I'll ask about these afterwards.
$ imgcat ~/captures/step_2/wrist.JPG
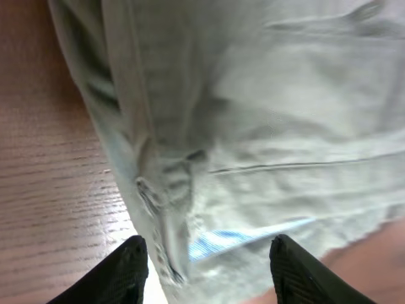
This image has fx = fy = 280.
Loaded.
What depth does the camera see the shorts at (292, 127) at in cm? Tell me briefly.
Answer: 16.3cm or so.
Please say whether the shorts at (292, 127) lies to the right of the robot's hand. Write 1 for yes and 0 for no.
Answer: 1
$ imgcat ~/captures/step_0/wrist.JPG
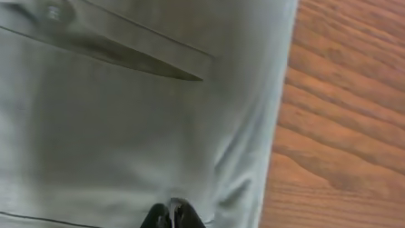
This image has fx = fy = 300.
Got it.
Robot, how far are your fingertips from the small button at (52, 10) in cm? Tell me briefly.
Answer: 9.2cm, roughly.
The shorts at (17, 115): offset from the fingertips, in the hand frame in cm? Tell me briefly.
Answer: Travel 6.2cm left, 2.0cm up and 3.6cm forward.
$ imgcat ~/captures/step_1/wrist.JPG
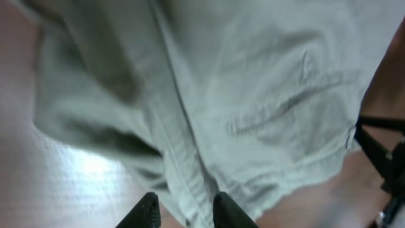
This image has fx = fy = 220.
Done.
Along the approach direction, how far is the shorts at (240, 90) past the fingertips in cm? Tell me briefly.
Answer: 10.1cm more.
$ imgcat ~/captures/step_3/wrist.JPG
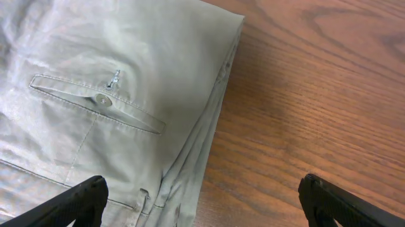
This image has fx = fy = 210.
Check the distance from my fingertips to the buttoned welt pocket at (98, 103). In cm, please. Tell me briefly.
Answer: About 14.5cm.
